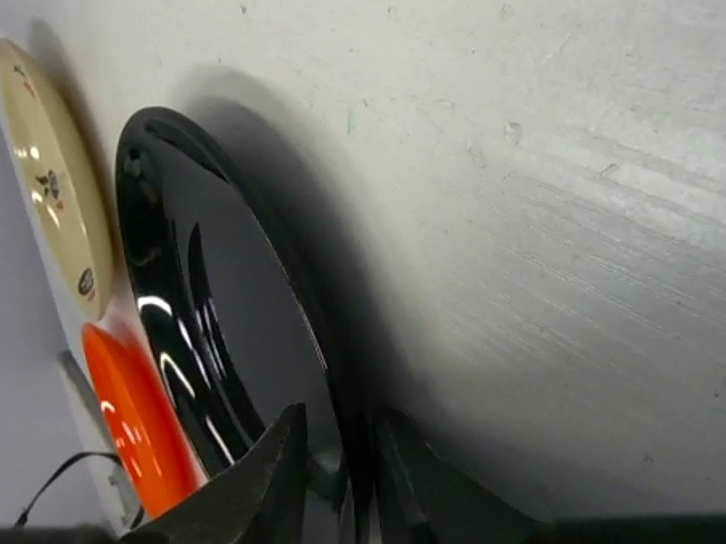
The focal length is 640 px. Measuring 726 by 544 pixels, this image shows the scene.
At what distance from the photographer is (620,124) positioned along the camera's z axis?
0.081 metres

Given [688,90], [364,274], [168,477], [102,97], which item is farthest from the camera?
[168,477]

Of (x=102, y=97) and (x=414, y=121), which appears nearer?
(x=414, y=121)

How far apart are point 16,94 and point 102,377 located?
17.7cm

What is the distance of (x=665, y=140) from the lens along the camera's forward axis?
0.077 meters

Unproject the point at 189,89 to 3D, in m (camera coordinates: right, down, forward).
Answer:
(-0.050, -0.052, 0.184)

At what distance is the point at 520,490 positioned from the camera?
11.6 centimetres

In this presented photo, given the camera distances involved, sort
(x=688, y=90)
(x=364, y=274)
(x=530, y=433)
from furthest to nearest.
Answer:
(x=364, y=274) > (x=530, y=433) > (x=688, y=90)

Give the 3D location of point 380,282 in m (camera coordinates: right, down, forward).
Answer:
(0.004, 0.002, 0.134)

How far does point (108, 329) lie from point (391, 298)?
31.0 cm

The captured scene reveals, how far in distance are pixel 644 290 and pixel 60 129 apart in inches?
10.97

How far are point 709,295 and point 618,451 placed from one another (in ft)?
0.100

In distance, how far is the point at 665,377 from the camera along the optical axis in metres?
0.085

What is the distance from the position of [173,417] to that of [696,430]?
0.995 ft

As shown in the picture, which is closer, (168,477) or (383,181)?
(383,181)

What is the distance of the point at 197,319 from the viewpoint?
0.214 metres

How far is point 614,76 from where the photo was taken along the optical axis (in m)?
0.080

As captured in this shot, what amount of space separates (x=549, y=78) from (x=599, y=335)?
0.120 feet

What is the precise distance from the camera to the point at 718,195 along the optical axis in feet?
0.241

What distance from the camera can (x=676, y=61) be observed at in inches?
2.89

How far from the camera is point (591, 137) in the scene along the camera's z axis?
8.5cm

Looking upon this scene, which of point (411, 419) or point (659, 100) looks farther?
point (411, 419)

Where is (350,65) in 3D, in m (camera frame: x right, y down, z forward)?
(-0.002, -0.038, 0.121)
